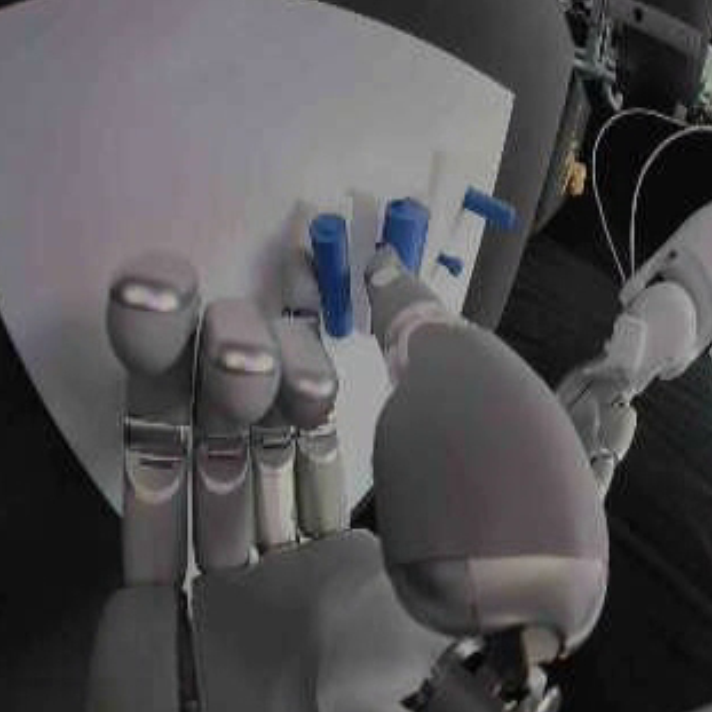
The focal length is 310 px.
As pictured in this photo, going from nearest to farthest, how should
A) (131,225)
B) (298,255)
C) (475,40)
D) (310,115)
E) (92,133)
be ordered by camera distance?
(92,133) → (131,225) → (310,115) → (298,255) → (475,40)

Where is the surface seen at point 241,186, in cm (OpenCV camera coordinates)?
(-4.3, -5.1, 10.4)

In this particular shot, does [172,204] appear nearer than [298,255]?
Yes

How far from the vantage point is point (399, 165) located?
0.547ft

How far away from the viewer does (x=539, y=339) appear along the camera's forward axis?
5.507 ft

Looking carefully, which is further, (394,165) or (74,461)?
(394,165)

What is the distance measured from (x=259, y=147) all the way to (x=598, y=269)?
3.368 meters

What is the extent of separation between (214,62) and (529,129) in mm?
433

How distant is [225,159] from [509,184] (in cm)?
38.4

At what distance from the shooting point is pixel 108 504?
0.367 feet

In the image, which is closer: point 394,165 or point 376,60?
point 376,60

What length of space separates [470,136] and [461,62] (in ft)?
0.179

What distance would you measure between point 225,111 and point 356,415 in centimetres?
20.9

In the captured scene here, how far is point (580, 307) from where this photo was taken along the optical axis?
6.607 ft

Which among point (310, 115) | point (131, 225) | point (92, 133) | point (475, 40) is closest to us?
point (92, 133)

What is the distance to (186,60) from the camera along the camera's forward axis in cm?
6.9

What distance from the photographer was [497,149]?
10.94 inches

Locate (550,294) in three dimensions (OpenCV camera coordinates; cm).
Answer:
(143.2, -36.2, 200.6)

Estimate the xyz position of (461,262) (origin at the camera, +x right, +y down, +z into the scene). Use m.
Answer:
(0.085, -0.060, 0.236)

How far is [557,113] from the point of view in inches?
17.80

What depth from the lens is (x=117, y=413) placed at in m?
0.101

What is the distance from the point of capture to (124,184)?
73 millimetres
